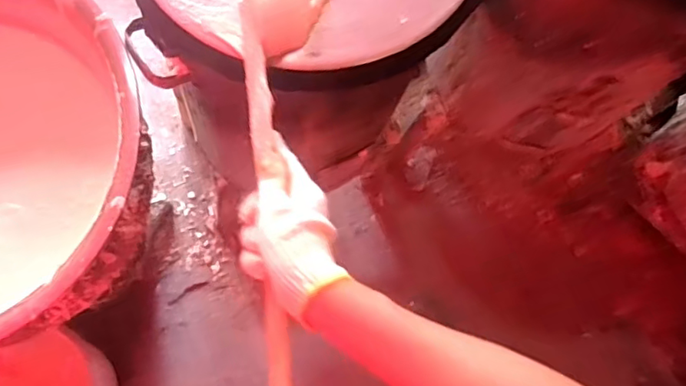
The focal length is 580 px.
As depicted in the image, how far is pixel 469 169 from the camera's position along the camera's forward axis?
1.448m

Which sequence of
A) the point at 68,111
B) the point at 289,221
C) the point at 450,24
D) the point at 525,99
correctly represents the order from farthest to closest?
the point at 525,99 → the point at 68,111 → the point at 450,24 → the point at 289,221

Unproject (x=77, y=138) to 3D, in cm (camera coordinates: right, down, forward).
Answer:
(-40.3, -8.3, 83.0)

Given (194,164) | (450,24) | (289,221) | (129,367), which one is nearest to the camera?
(289,221)

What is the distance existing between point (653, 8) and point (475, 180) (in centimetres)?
77.8

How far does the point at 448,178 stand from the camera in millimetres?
1433

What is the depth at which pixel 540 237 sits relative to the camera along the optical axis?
1.442m

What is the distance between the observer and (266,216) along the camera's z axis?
0.453 m

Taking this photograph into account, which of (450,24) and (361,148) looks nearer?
(450,24)

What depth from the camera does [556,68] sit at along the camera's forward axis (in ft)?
2.843

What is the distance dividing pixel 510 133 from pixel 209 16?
66.8 centimetres

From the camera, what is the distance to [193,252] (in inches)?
50.16

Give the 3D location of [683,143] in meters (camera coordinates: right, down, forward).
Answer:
(0.582, -0.087, 1.101)

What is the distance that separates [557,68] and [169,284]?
87.7 cm

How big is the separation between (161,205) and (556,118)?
2.690 feet

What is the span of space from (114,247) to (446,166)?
2.944ft

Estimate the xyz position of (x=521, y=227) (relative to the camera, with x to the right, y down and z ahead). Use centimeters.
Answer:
(40.9, 8.1, 143.8)

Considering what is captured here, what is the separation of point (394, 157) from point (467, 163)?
0.648ft

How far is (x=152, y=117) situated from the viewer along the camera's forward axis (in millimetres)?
1393

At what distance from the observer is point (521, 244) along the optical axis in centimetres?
144.3

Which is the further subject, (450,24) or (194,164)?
(194,164)

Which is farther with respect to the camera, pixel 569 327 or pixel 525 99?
pixel 569 327

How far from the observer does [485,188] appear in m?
1.441
